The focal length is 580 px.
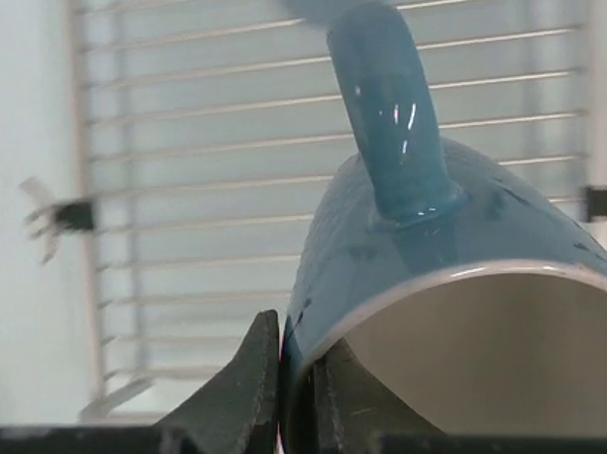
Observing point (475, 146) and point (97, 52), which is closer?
point (475, 146)

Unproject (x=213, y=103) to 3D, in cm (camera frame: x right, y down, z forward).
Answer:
(-6.2, -8.5, 40.6)

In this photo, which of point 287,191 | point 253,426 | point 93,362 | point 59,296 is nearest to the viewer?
point 253,426

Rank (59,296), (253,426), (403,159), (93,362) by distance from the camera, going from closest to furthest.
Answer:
(253,426) → (403,159) → (93,362) → (59,296)

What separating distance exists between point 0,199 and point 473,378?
0.397 m

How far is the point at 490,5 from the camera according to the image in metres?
0.372

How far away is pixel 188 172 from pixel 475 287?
0.281 metres

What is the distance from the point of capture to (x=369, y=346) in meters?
0.166

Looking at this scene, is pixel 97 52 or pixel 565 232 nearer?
pixel 565 232

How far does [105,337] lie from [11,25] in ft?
0.792

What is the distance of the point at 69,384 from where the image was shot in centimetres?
43.1

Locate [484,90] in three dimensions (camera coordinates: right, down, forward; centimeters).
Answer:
(11.6, -8.7, 37.4)

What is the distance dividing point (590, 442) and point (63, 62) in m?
0.455

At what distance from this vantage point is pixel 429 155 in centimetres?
11.7

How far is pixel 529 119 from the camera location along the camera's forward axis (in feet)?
1.206

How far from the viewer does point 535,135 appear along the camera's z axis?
36.8 cm

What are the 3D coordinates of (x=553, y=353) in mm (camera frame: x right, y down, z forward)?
(67, 34, 152)

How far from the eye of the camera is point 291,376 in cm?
9.9

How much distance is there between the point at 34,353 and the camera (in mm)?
436

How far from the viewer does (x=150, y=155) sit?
414 millimetres

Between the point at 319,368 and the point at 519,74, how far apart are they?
32.2cm

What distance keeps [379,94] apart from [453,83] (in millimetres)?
284

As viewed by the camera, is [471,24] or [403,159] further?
[471,24]
